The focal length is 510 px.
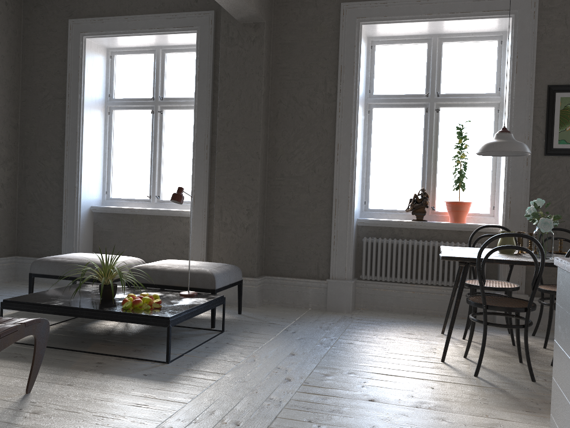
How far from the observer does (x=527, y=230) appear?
444cm

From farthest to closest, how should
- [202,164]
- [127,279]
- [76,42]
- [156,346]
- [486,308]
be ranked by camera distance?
1. [76,42]
2. [202,164]
3. [127,279]
4. [156,346]
5. [486,308]

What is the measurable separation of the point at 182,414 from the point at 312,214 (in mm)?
2811

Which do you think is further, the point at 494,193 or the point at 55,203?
the point at 55,203

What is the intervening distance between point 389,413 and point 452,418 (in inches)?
12.3

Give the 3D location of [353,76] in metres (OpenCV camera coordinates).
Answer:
(0.66, -1.31, 4.86)

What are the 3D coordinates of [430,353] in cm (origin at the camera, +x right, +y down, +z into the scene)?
(104, 100, 363)

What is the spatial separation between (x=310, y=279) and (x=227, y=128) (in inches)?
66.9

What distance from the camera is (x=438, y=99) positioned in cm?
501

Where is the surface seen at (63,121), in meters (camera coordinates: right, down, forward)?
(-2.50, -1.04, 5.88)

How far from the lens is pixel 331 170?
497 centimetres

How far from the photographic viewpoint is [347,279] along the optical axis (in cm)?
491

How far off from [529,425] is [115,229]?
4.78 meters

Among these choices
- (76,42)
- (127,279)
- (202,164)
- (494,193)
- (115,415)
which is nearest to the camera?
(115,415)

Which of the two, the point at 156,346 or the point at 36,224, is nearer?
the point at 156,346

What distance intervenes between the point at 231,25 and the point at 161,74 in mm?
1288

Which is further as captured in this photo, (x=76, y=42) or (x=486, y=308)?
(x=76, y=42)

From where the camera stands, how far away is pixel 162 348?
3.58 meters

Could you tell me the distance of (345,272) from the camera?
16.1 ft

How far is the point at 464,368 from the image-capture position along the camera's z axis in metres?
3.31

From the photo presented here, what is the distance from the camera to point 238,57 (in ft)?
16.5

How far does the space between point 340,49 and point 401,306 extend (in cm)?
256

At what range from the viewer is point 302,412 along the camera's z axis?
2563mm
